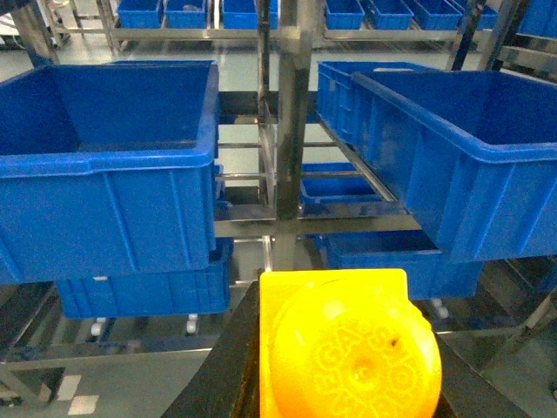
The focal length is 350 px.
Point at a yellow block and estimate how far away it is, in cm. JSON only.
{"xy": [348, 349], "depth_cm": 6.2}
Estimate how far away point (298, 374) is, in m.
0.060
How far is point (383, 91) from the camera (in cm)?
63.0
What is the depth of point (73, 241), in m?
0.407
